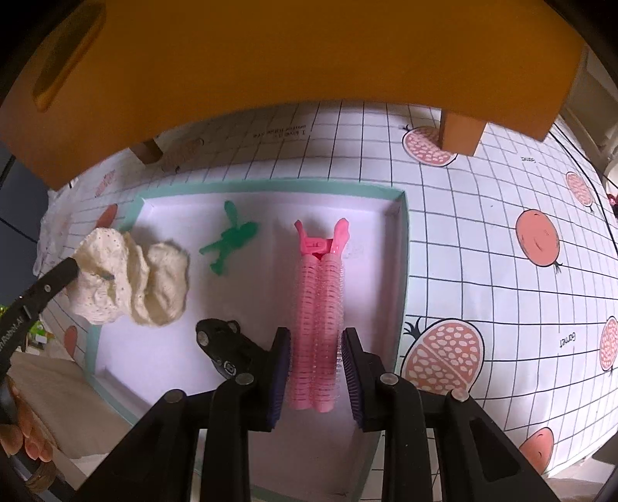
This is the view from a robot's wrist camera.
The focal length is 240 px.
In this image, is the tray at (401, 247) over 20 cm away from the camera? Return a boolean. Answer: false
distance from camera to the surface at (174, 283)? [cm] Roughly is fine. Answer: approx. 18 cm
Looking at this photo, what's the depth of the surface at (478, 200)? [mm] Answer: approx. 177 mm
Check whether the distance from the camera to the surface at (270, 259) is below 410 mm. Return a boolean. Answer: true
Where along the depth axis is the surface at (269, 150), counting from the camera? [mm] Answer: approx. 242 mm
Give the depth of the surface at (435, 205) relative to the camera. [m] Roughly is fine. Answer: approx. 0.18 m
